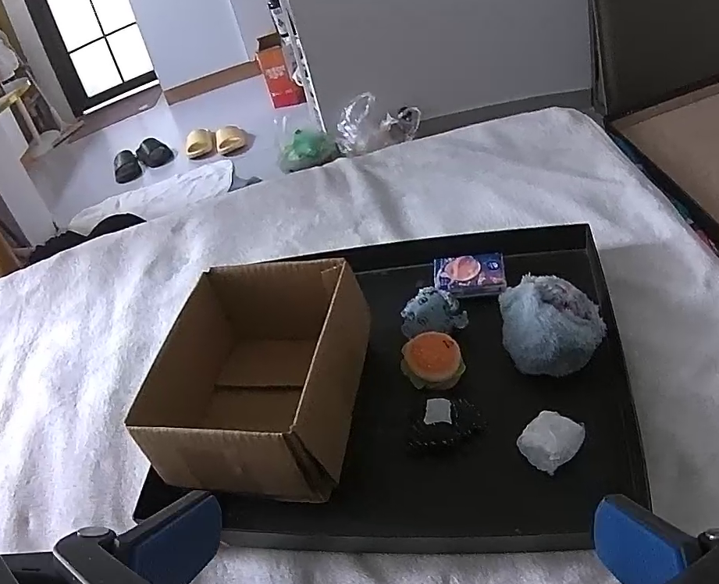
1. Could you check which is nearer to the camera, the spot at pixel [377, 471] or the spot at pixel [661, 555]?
spot at pixel [661, 555]
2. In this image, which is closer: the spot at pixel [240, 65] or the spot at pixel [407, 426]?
spot at pixel [407, 426]
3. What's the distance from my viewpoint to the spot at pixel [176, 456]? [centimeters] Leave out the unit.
41.3
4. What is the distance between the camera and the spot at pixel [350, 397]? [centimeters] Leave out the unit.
47.0
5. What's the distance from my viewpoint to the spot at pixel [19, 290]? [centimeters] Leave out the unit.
85.2
